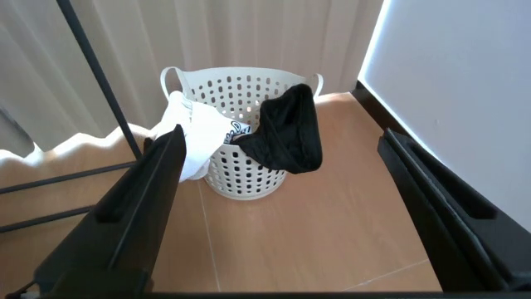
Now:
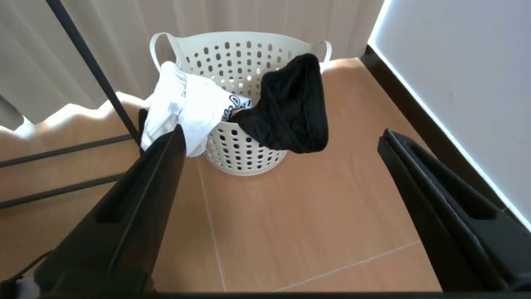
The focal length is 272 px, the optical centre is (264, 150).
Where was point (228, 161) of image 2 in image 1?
[229, 184]
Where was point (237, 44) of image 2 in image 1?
[238, 78]
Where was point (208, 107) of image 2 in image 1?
[211, 130]
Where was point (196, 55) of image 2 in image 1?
[200, 87]
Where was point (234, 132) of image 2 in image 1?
[235, 154]
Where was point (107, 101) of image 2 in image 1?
[116, 129]
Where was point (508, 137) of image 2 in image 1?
[490, 160]
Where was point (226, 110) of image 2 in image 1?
[228, 134]
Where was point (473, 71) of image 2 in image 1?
[453, 101]
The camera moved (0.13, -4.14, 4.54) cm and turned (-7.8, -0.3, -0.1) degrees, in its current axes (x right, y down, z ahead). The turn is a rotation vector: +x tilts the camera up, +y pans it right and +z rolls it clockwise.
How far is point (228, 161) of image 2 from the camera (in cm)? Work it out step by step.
Same point in image 1: (229, 184)
Lens distortion: small
With the camera's turn undone = (229, 184) rotated by (7.8, 0.3, 0.1) degrees = (231, 147)
Disparity in y = 147 - 161 = -14 px
Pixels from centre = 147 - 150 = -3 px
Depth = (focal length × move down - pixels from centre × move ahead) / disparity = (272 × (-4.14) - (-3) × 4.54) / (-14) = (-1126.08 - (-13.62)) / (-14) = -1112.46 / (-14) = 79.5 cm
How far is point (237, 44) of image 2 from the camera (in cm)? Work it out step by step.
Same point in image 1: (238, 78)
Lens distortion: small
With the camera's turn undone = (238, 78) rotated by (7.8, 0.3, 0.1) degrees = (238, 37)
Disparity in y = 37 - 44 = -7 px, too small to triangulate
Depth ≈ 86.3 cm
